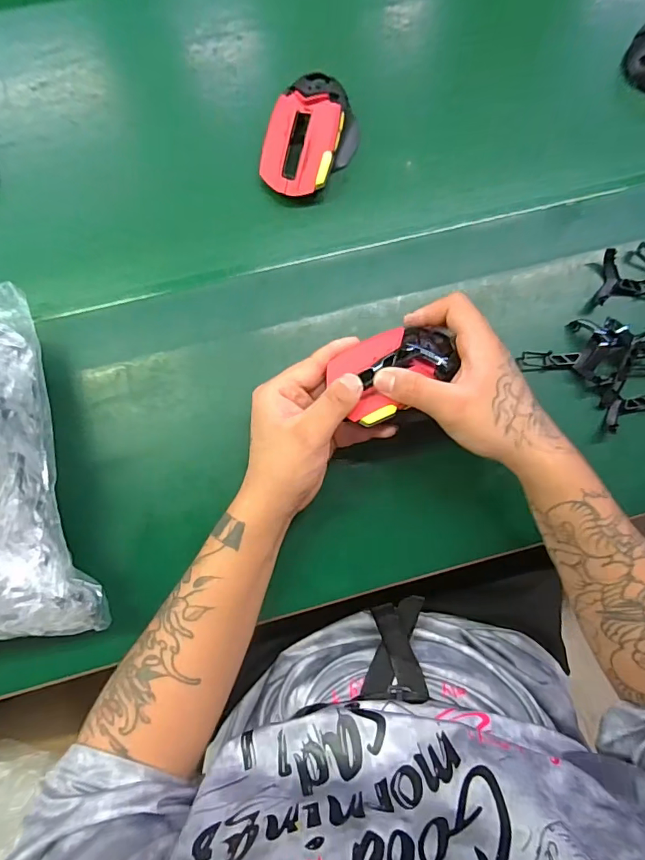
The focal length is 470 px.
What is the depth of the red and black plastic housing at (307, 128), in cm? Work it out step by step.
Edges: (309, 73), (309, 198)
True size ~ 11.0 cm
Apparent size = 198 - 73 = 125 px
Depth = focal length * true size / apparent size = 470 * 11.0 / 125 = 41.4 cm
